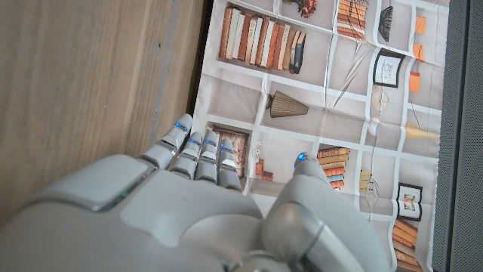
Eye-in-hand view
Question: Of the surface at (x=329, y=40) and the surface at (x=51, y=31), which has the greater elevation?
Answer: surface at (x=329, y=40)

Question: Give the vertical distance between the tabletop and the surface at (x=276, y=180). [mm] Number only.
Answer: 296

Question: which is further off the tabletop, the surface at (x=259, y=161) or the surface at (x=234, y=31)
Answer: surface at (x=259, y=161)

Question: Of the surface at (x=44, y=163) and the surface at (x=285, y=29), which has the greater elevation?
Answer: surface at (x=285, y=29)

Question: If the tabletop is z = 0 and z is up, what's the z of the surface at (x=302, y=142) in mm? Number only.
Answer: 367

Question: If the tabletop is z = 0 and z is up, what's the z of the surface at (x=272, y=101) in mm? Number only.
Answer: 245

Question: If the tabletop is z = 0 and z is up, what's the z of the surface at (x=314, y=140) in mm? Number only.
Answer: 403

